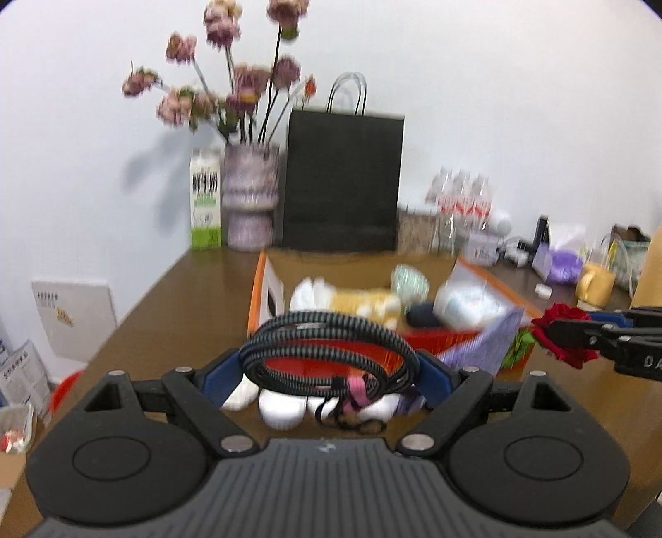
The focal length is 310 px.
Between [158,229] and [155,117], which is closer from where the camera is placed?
[155,117]

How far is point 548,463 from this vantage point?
4.2 centimetres

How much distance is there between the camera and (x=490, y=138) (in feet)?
2.427

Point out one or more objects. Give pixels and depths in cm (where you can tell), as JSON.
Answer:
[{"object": "coiled black-and-grey cable", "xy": [327, 352]}, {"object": "table", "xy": [174, 297], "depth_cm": 45.1}]

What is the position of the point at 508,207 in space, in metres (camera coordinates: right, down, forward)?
(0.556, -0.215, 0.822)

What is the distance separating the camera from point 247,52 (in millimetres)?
611

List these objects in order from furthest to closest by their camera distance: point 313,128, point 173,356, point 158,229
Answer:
point 158,229 → point 313,128 → point 173,356

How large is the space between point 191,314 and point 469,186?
2.487ft

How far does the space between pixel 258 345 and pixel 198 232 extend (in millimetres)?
638

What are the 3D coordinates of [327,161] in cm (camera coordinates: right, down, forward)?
(-0.2, -25.2, 64.2)

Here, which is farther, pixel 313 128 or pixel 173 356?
pixel 313 128

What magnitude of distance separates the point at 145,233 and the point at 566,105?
1.416m

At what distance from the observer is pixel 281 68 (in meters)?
0.490

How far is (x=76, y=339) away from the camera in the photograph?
85.9 centimetres

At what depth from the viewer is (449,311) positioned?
1.142 ft

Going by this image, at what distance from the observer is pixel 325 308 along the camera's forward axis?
359 mm

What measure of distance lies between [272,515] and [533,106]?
109.1 centimetres

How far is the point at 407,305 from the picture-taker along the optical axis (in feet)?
1.422
